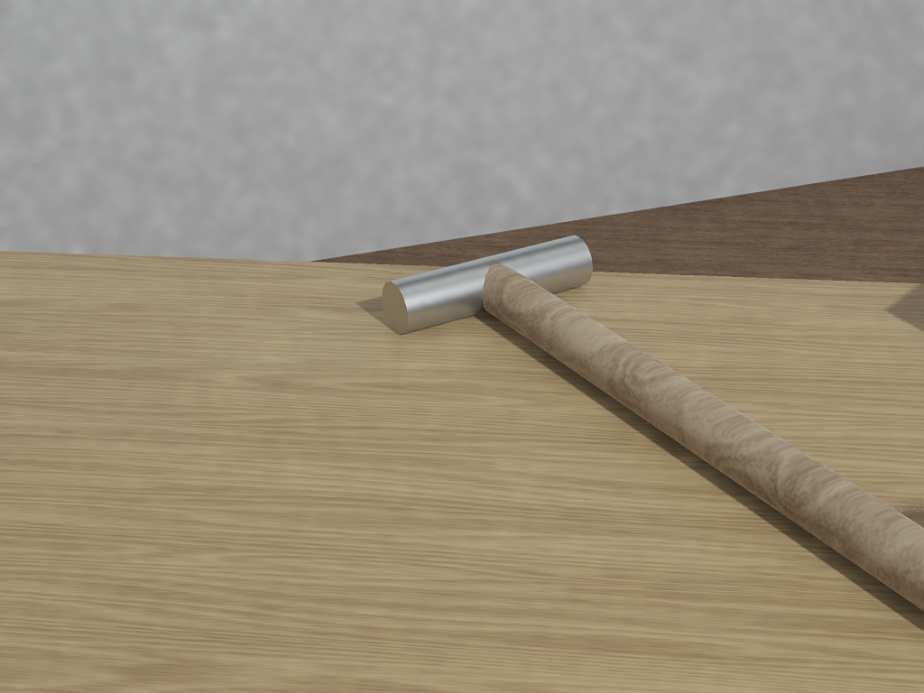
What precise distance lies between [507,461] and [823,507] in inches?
5.38

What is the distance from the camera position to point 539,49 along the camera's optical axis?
3.055m

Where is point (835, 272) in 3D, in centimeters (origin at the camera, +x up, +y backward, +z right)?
(14.7, -299.0, 74.8)

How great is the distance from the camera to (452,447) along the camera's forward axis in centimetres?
64.2

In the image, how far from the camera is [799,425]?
2.148ft

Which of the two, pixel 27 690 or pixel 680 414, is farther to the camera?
pixel 680 414

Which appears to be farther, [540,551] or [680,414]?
[680,414]

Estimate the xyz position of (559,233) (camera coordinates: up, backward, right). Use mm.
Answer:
(242, -3193, 209)

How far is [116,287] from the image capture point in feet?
2.607

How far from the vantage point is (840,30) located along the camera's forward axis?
10.804 feet

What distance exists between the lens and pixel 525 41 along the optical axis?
303.7cm

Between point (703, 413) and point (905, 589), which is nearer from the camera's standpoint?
point (905, 589)

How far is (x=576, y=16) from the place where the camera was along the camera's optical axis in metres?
3.053

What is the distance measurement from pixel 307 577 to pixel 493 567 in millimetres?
70

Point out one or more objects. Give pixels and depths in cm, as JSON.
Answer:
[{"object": "hammer", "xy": [664, 400], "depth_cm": 63.4}]

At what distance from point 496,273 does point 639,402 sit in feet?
0.425

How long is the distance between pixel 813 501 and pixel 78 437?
314 millimetres

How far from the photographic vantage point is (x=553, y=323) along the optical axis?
0.699 metres
